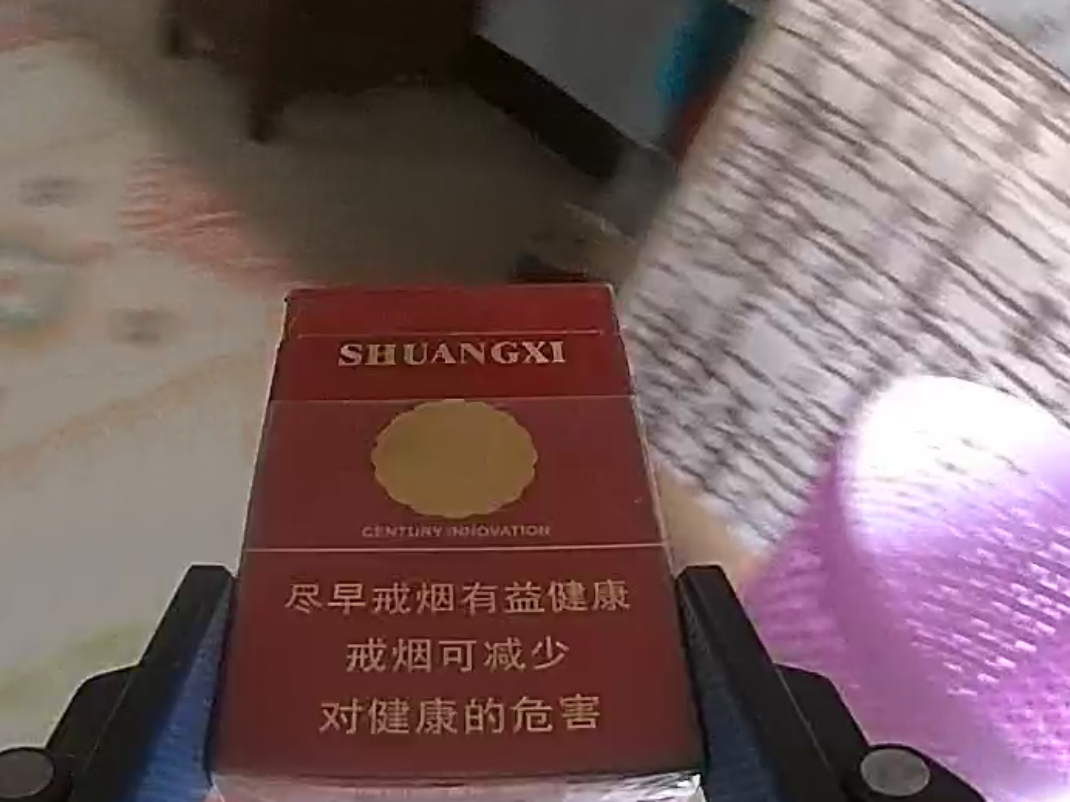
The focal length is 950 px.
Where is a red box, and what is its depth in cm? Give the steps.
Location: (450, 662)
Endpoints: (241, 570), (666, 562)
Span in pixels = sqrt((666 - 241)^2 + (570 - 562)^2) = 425 px
Real span: about 5.1 cm
Depth = focal length * real span / span in pixels = 950 * 5.1 / 425 = 11.4 cm
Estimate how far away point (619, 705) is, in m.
0.10
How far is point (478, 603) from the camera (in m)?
0.11
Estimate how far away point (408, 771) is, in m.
0.10
